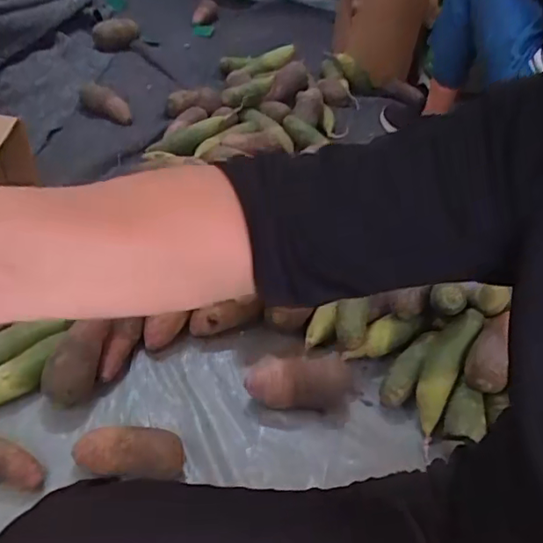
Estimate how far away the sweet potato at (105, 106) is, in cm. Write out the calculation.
Edge pixels: (78, 92), (131, 113)
Real size ≈ 14.3 cm
Size in pixels = √((131 − 78)² + (113 − 92)²) = 57 px
Focal length ≈ 550 px
Depth = focal length × real size / size in pixels = 550 × 14.3 / 57 = 138.0 cm
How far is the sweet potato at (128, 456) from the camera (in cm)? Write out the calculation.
Edge pixels: (72, 449), (184, 456)
Real size ≈ 15.2 cm
Size in pixels = √((184 − 72)² + (456 − 449)²) = 112 px
Depth = focal length × real size / size in pixels = 550 × 15.2 / 112 = 74.6 cm
